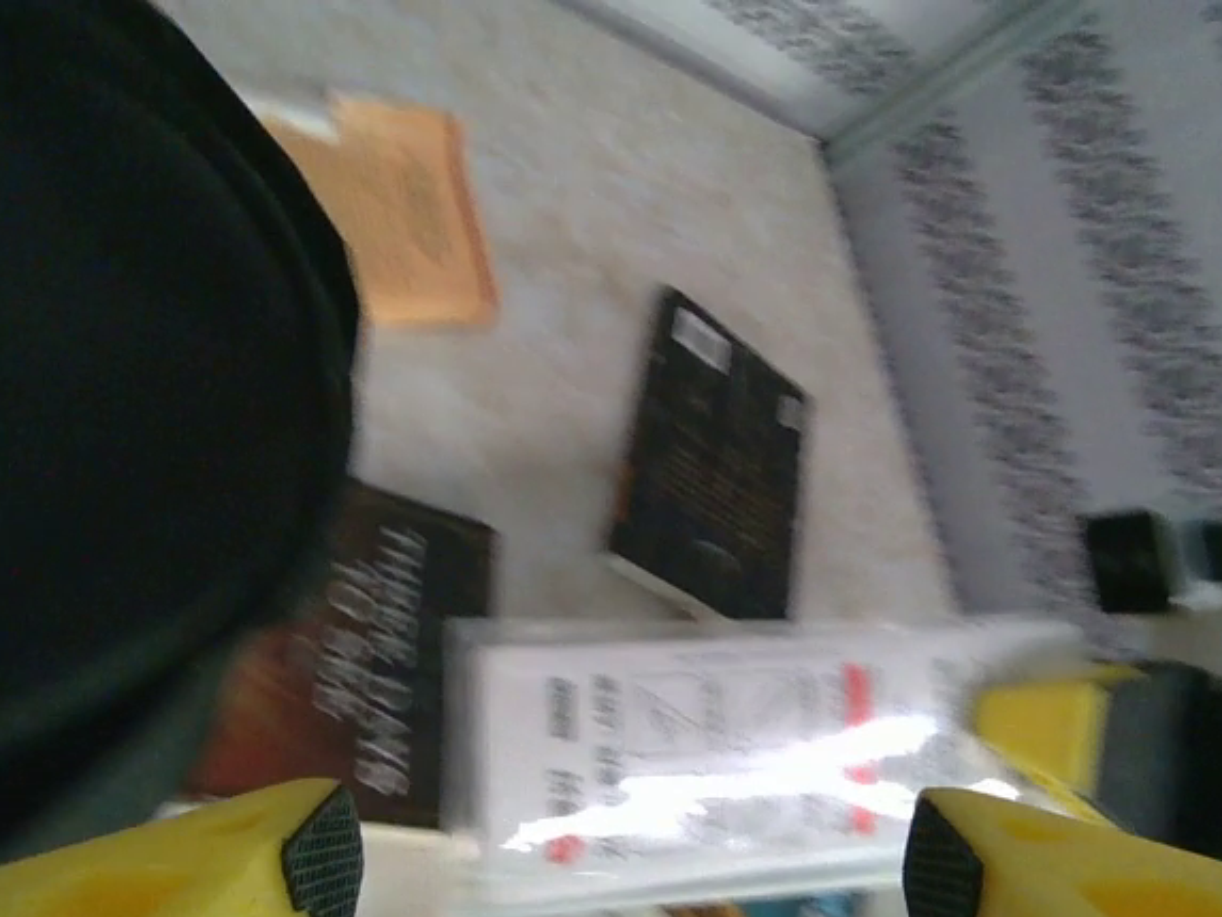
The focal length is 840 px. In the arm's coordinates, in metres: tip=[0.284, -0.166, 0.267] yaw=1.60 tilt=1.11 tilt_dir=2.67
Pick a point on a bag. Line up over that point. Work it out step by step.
Bag: at (126, 387)
Going straight down, the gripper lands at: (64, 876)
Gap right in the image: about -0.038 m (as if seen from straight overhead; perspective puts the point's pixel right of the landing spot)
Gap up in the image: about 0.118 m
Image right, in the arm's axes = (cos(yaw), sin(yaw)) = (cos(1.60), sin(1.60)) = (-0.029, 1.000)
Image up, in the arm's axes = (-sin(yaw), cos(yaw)) = (-1.000, -0.029)
Move = gap right * image right + gap up * image up = -0.038 * (-0.029, 1.000) + 0.118 * (-1.000, -0.029) = (-0.117, -0.041) m
Goal = tip + move = (0.284, -0.166) + (-0.117, -0.041) = (0.167, -0.207) m
Length of the move = sqrt((-0.117)^2 + (-0.041)^2) = 0.124 m
Lined up before moving (within 0.02 m)? 0.124 >= 0.02, so no
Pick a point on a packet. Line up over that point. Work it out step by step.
Packet: at (704, 745)
Going straight down, the gripper lands at: (64, 876)
Gap right in the image: about 0.130 m
Gap up in the image: about 0.040 m
Image right, in the arm's axes = (cos(yaw), sin(yaw)) = (cos(1.60), sin(1.60)) = (-0.029, 1.000)
Image up, in the arm's axes = (-sin(yaw), cos(yaw)) = (-1.000, -0.029)
Move = gap right * image right + gap up * image up = 0.130 * (-0.029, 1.000) + 0.040 * (-1.000, -0.029) = (-0.044, 0.129) m
Goal = tip + move = (0.284, -0.166) + (-0.044, 0.129) = (0.240, -0.037) m
Length of the move = sqrt((-0.044)^2 + 0.129^2) = 0.136 m
Lined up before moving (within 0.02 m)? 0.136 >= 0.02, so no
